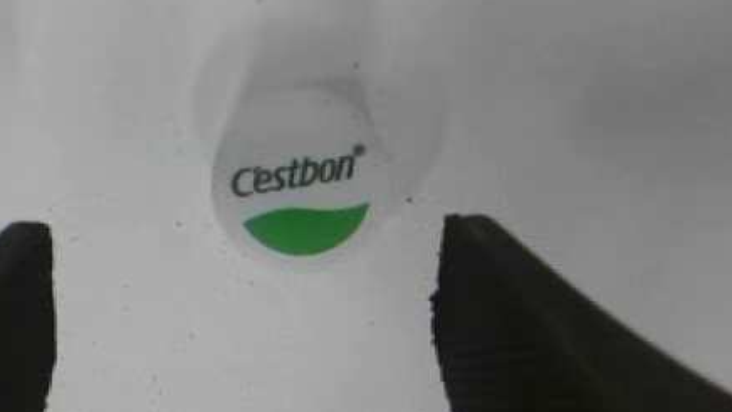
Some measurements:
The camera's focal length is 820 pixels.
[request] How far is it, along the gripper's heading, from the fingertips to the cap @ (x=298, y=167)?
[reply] 0.01 m
